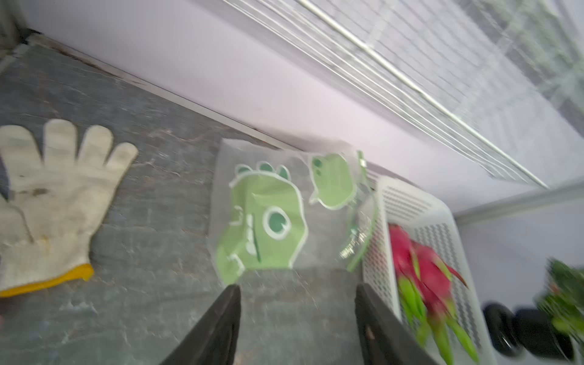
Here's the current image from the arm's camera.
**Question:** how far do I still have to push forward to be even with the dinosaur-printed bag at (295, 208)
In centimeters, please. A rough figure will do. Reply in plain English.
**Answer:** The forward offset of the dinosaur-printed bag at (295, 208) from the gripper's fingertips along the gripper's pointing direction is 20cm.

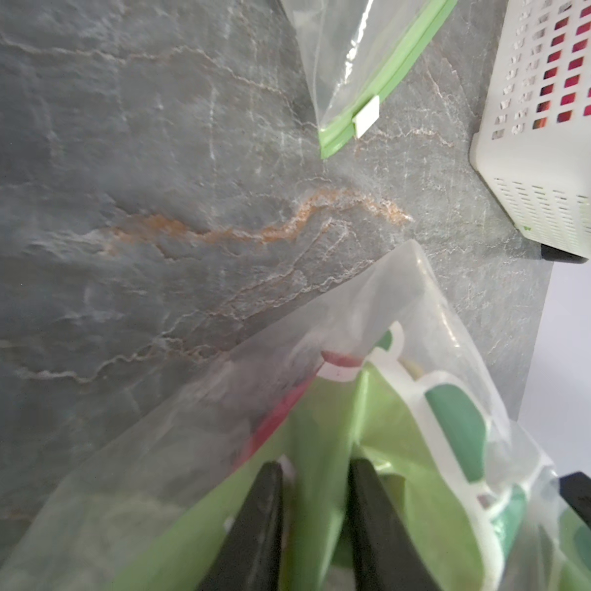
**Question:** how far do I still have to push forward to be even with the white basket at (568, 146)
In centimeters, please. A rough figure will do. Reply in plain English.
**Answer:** The forward offset of the white basket at (568, 146) from the gripper's fingertips along the gripper's pointing direction is 16cm.

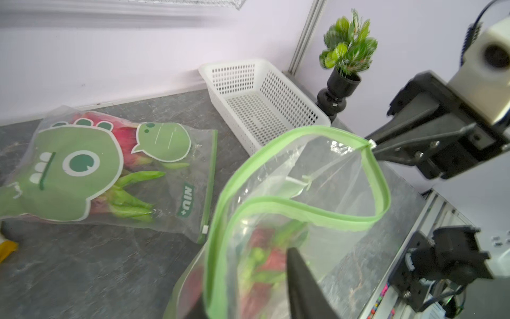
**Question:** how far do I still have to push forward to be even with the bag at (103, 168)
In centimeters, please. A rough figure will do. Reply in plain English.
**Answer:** The forward offset of the bag at (103, 168) from the gripper's fingertips along the gripper's pointing direction is 20cm.

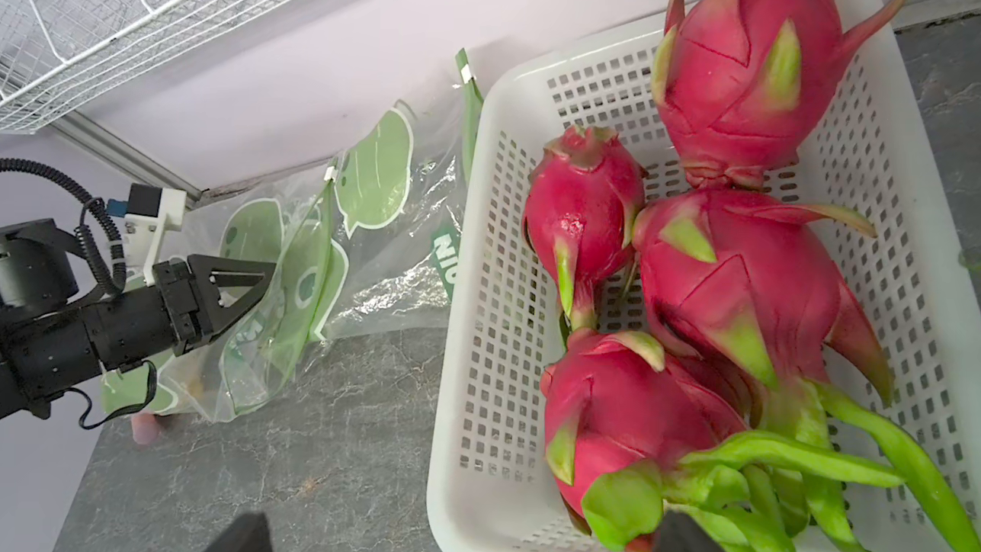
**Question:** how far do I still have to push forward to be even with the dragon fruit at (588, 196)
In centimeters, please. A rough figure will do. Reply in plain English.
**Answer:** The forward offset of the dragon fruit at (588, 196) from the gripper's fingertips along the gripper's pointing direction is 27cm.

